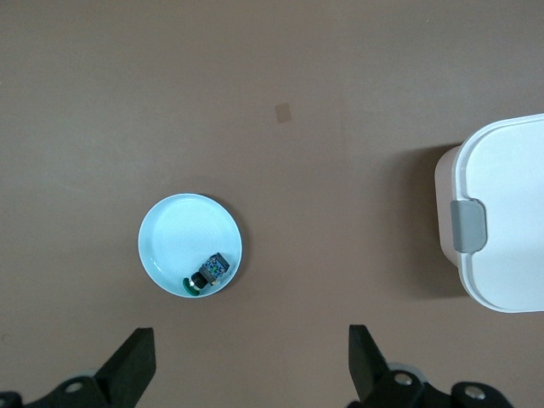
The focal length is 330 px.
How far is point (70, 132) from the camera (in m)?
0.589
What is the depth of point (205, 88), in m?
0.558
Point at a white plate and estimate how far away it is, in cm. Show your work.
Pixel: (188, 227)
Opposite edges: (138, 245), (241, 245)
Size in the image = 241 - 138 = 103 px
Physical size ≈ 18.6 cm
Depth = focal length × physical size / size in the image = 330 × 18.6 / 103 = 59.6 cm
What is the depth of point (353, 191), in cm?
55.5
